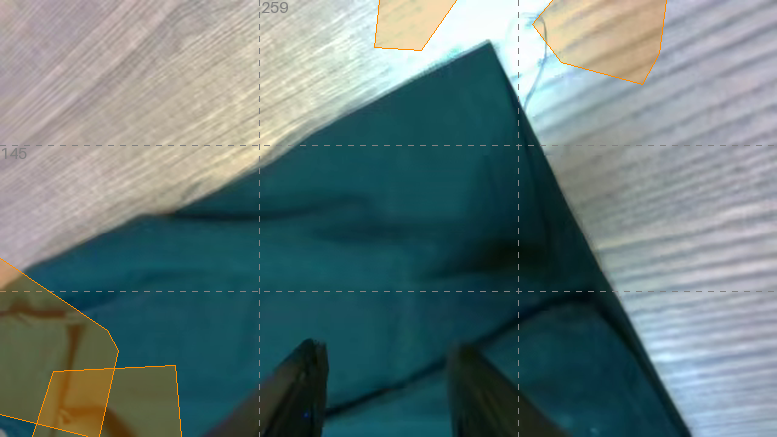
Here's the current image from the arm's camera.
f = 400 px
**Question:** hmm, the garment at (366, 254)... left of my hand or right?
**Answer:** Left.

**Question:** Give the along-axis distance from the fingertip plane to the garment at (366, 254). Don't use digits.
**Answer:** Fourteen centimetres.

